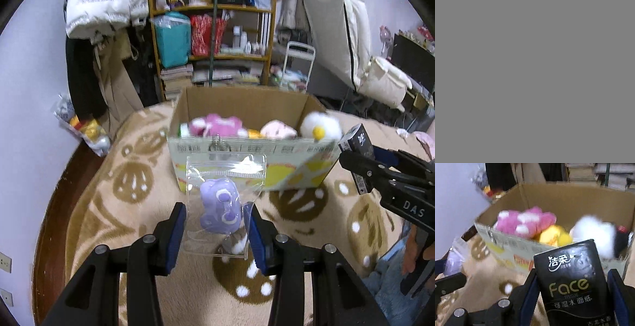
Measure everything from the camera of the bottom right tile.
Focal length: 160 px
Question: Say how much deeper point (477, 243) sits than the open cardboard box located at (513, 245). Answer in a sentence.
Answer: Along the viewing axis, point (477, 243) lies beyond the open cardboard box located at (513, 245) by 21.8 cm.

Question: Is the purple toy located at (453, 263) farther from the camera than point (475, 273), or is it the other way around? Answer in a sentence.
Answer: Of the purple toy located at (453, 263) and point (475, 273), the one sitting further away is point (475, 273).

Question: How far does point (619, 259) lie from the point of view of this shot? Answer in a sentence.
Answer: From the lens, point (619, 259) is about 13.9 cm away.

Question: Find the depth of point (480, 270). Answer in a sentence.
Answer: From where the picture was taken, point (480, 270) is about 36.3 cm away.

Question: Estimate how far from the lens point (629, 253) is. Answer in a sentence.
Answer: The camera sees point (629, 253) at a depth of 14.1 cm.

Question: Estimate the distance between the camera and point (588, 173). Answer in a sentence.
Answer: In this image, the depth of point (588, 173) is roughly 92.8 cm.

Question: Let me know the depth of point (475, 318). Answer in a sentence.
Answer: Looking through the camera, point (475, 318) is about 7.8 cm away.

